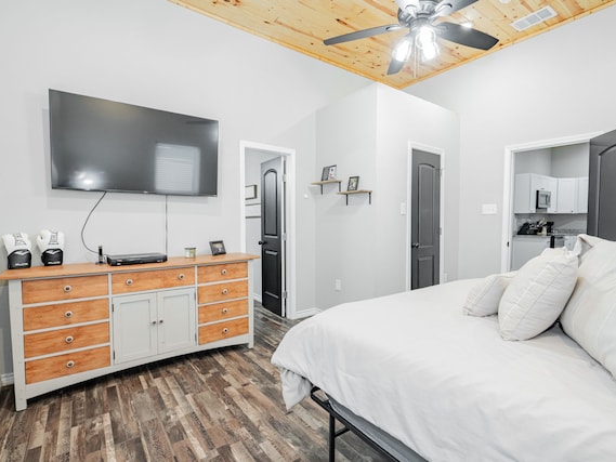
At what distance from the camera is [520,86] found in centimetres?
384

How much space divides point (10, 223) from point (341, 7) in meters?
3.44

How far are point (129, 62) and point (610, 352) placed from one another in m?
3.75

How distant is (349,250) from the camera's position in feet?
12.6

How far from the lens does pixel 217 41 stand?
343 cm

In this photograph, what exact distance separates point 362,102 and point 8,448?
156 inches

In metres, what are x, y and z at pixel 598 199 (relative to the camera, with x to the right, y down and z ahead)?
(2.93, -0.32, 3.21)

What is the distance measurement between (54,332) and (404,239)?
3379mm

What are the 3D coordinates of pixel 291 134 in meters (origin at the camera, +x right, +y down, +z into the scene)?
(-0.20, -1.21, 4.03)

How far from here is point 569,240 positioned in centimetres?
526

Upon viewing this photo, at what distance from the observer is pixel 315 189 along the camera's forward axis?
14.0ft

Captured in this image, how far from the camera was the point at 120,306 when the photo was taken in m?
2.49

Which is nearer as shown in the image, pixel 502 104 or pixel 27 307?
pixel 27 307

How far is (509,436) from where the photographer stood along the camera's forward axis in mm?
830

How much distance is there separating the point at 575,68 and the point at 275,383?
14.3 ft

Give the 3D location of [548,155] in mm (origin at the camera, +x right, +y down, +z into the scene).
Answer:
(4676, -1474, 6186)

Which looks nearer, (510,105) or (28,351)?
(28,351)

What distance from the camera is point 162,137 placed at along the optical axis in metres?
2.98

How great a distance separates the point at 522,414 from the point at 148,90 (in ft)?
11.6

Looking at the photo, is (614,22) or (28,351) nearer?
(28,351)

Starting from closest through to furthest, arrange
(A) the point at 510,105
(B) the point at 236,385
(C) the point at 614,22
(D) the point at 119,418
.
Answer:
(D) the point at 119,418
(B) the point at 236,385
(C) the point at 614,22
(A) the point at 510,105

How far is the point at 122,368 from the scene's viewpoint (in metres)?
2.52

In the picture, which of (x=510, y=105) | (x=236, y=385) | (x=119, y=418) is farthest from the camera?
(x=510, y=105)
